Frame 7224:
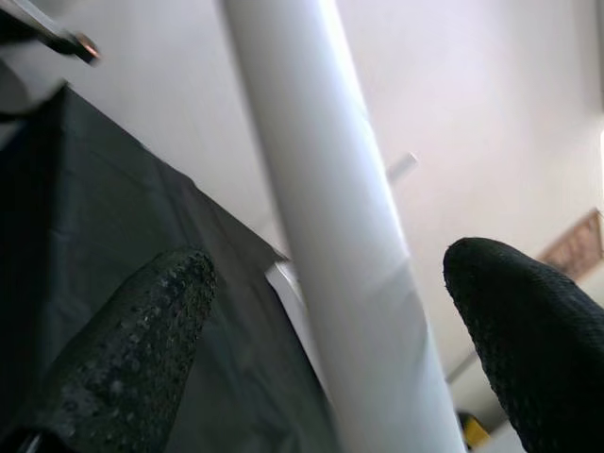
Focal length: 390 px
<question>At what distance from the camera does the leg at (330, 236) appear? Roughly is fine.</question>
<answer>9 cm</answer>
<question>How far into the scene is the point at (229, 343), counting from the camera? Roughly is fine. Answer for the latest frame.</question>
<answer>45 cm</answer>
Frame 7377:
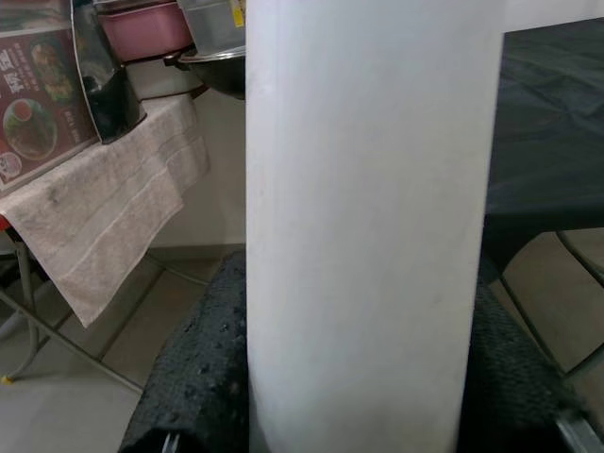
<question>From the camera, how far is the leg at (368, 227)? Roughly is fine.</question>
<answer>5 cm</answer>
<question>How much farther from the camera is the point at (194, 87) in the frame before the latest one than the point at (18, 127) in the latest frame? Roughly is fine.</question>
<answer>26 cm</answer>
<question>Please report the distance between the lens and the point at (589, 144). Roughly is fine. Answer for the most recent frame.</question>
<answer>40 cm</answer>
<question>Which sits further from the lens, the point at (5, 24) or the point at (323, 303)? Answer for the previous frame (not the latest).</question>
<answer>the point at (5, 24)</answer>
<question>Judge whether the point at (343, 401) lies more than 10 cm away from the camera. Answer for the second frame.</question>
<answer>no</answer>
